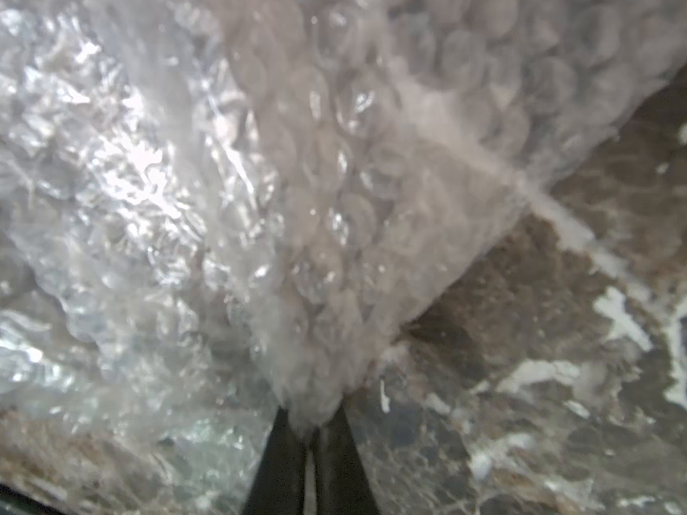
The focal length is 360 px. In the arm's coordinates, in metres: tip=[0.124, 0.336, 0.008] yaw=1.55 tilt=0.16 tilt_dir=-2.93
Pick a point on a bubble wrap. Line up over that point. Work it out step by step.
Bubble wrap: at (90, 231)
Going straight down, the gripper lands at: (312, 411)
Gap right in the picture: about -0.049 m
Gap up in the picture: about 0.047 m
Picture right, in the arm's axes = (cos(yaw), sin(yaw)) = (cos(1.55), sin(1.55)) = (0.021, 1.000)
Picture up, in the arm's axes = (-sin(yaw), cos(yaw)) = (-1.000, 0.021)
Move = gap right * picture right + gap up * picture up = -0.049 * (0.021, 1.000) + 0.047 * (-1.000, 0.021) = (-0.048, -0.048) m
Goal = tip + move = (0.124, 0.336) + (-0.048, -0.048) = (0.076, 0.288) m
Length of the move = sqrt((-0.048)^2 + (-0.048)^2) = 0.068 m
Lined up to begin with (within 0.02 m)? 0.068 >= 0.02, so no
